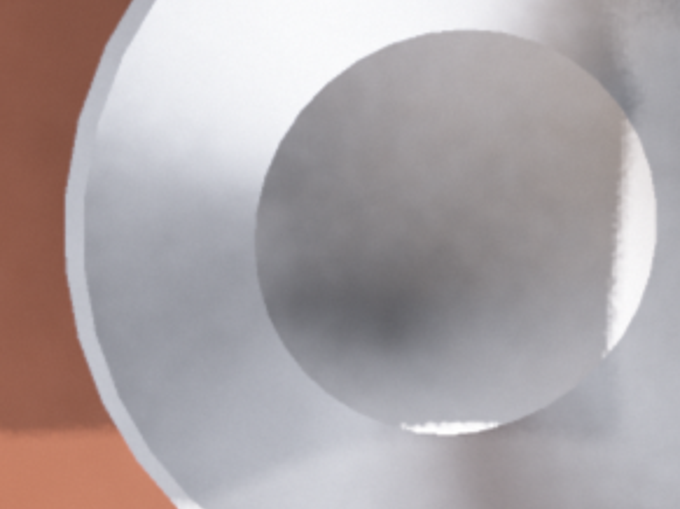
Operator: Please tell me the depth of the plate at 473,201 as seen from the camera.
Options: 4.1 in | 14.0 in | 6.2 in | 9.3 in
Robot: 6.2 in
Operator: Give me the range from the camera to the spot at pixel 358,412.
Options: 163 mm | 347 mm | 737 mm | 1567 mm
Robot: 163 mm
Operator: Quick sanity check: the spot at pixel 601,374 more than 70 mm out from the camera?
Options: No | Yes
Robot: Yes
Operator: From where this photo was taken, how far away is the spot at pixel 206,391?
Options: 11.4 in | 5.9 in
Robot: 5.9 in
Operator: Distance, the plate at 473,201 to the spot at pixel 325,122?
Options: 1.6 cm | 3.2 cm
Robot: 3.2 cm
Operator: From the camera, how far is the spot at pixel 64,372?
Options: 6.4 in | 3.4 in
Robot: 6.4 in
